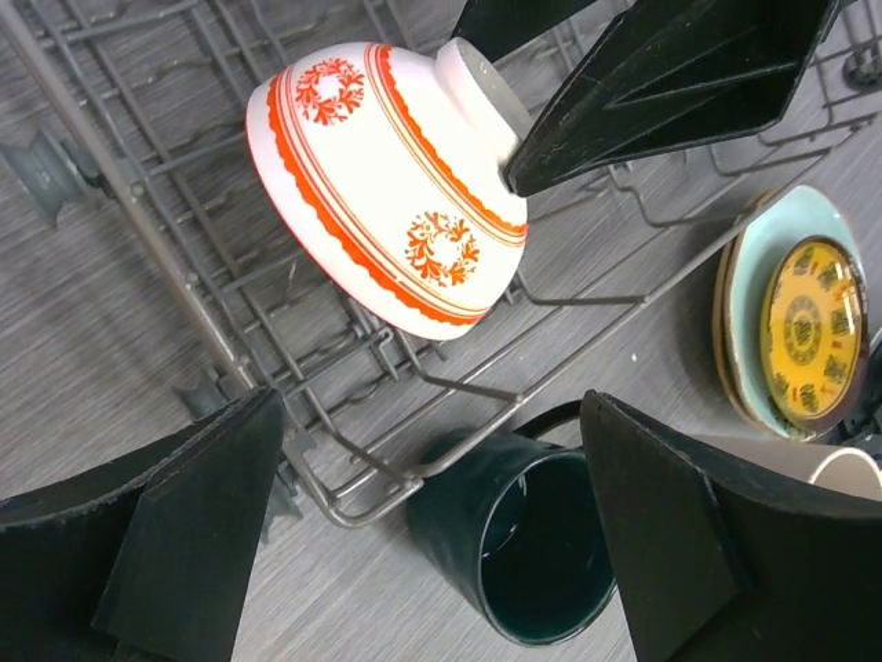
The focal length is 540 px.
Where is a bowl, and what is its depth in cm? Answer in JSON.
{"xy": [386, 193], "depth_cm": 15.0}
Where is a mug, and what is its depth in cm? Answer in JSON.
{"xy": [531, 552], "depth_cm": 30.5}
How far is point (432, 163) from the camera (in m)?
0.153
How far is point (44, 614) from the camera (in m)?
0.061
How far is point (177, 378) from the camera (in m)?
0.248
